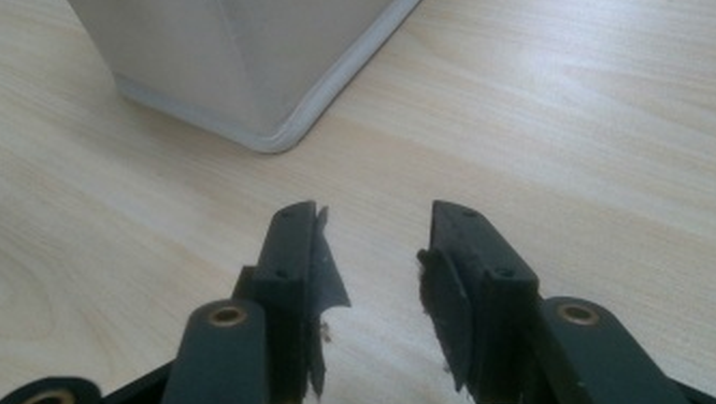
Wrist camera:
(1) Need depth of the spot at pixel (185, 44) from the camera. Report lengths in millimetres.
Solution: approximately 162mm
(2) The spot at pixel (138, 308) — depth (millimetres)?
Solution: approximately 149mm
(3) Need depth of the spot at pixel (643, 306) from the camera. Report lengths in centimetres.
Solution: approximately 13.9cm
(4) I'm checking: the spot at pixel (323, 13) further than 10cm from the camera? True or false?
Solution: true
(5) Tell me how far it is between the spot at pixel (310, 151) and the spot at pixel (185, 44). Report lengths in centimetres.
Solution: approximately 6.0cm
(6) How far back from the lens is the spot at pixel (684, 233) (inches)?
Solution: approximately 6.0in
